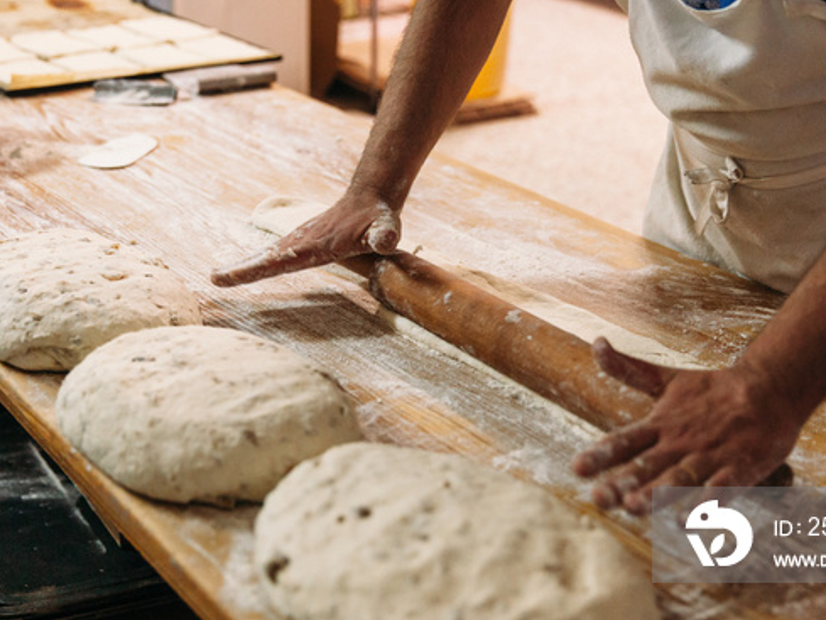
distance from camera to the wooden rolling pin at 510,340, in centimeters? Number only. 150.3
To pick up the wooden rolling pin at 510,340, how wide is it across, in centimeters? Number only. 6.0
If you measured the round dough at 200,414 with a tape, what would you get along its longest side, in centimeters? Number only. 24.9
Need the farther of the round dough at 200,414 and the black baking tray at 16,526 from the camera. black baking tray
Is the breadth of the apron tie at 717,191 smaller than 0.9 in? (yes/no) No.
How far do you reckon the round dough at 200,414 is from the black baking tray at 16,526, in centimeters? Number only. 42.6
